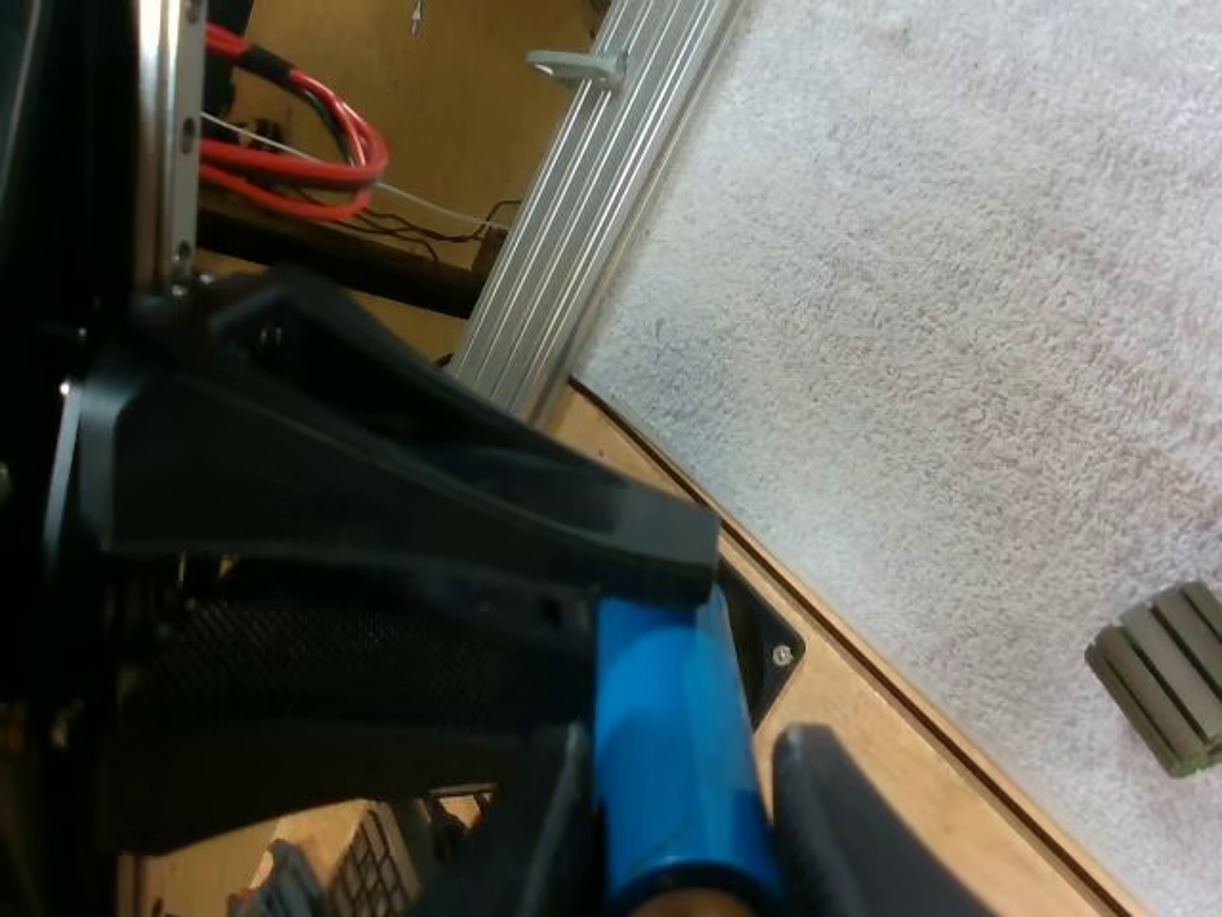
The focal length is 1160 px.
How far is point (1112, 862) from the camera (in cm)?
36.2
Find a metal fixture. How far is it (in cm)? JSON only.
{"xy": [537, 306], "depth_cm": 60.0}
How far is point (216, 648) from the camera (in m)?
0.160
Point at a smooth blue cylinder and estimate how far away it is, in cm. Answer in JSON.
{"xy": [676, 784], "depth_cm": 11.0}
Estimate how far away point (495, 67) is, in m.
2.007
